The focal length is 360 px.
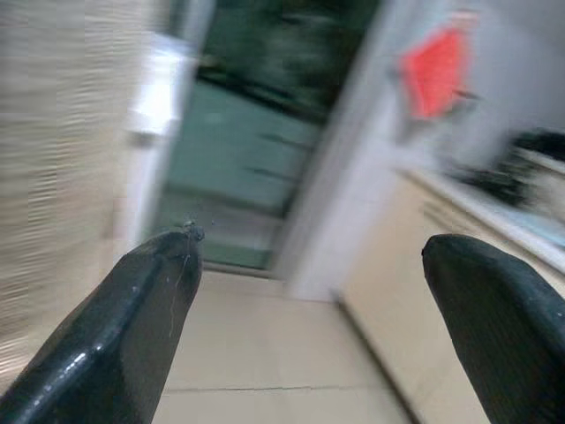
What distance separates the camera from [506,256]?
79 millimetres

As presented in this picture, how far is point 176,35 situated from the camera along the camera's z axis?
0.966 m

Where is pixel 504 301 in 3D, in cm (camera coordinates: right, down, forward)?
(4.1, 1.7, 6.7)

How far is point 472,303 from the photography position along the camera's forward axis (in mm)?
76

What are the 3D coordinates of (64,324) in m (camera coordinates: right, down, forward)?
(-0.039, 0.019, 0.061)

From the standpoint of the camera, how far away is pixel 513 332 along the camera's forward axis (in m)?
0.064

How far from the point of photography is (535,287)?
66 millimetres

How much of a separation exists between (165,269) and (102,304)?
0.049 feet

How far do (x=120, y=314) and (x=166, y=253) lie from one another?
1.9 cm

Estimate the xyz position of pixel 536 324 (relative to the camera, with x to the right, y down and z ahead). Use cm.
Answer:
(4.2, 1.9, 6.0)

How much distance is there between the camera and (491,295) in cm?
7.1

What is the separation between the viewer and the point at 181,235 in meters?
0.084

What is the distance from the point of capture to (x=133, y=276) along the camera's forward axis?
66 millimetres

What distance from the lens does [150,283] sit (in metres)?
0.066
